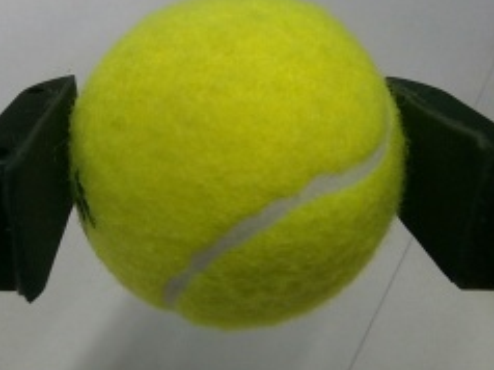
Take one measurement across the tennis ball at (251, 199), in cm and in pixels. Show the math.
True size ≈ 5.1 cm
Endpoints: (177, 5), (296, 314)
Size in pixels = √((296 - 177)² + (314 - 5)²) = 331 px
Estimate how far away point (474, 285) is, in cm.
8.2
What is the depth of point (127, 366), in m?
0.163
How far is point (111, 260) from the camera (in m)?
0.071
